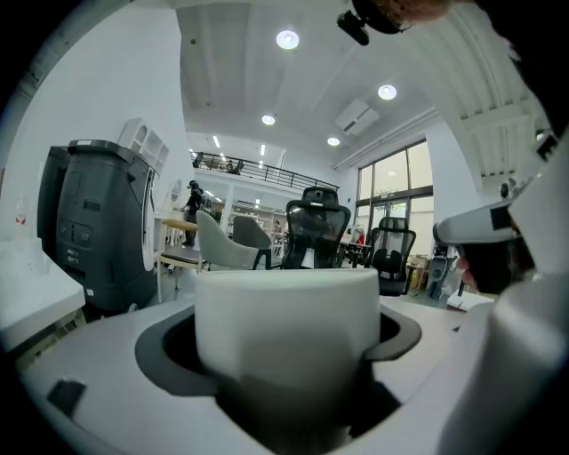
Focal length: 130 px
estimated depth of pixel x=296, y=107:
4.21 metres
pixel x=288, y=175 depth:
6.05 metres
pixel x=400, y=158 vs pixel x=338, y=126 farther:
Pixel x=338, y=126
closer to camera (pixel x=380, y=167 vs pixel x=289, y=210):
Pixel x=289, y=210
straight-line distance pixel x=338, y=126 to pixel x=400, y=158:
2.72 metres
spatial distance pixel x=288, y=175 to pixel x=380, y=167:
4.01 metres
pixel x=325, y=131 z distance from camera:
4.97 metres
